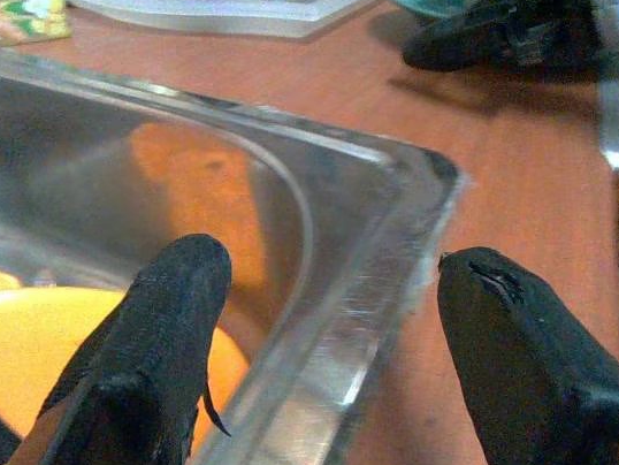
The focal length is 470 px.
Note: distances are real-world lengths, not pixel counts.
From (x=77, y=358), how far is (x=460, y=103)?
0.272 m

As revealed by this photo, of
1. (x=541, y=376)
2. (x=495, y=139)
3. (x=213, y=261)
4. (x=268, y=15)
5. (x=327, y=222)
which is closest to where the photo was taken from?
(x=541, y=376)

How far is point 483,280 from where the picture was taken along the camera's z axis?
3.35 inches

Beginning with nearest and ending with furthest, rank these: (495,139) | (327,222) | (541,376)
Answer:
(541,376) → (327,222) → (495,139)

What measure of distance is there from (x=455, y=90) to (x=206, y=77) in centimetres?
16.6

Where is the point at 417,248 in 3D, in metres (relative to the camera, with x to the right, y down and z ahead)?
(0.040, 0.006, 0.174)

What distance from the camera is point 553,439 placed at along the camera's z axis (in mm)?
64

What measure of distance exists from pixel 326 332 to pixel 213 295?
0.057 metres

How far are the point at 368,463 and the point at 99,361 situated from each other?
8.2 centimetres

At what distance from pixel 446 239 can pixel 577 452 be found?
129mm

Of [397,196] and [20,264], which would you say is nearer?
[397,196]

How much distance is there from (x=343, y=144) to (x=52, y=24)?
0.963ft

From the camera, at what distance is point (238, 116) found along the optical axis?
253 millimetres

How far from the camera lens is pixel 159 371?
2.47 inches

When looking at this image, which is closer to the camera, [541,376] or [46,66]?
[541,376]

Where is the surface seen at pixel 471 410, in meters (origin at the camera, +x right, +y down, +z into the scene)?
(0.030, 0.034, 0.089)

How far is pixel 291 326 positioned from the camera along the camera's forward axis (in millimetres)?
143

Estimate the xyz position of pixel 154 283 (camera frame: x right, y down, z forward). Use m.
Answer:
(-0.026, 0.009, 0.078)

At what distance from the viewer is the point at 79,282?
0.342m

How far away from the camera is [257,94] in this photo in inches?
11.50

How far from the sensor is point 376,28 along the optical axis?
406 mm

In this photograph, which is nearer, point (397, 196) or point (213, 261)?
point (213, 261)

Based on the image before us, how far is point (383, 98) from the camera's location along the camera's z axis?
28.9 centimetres
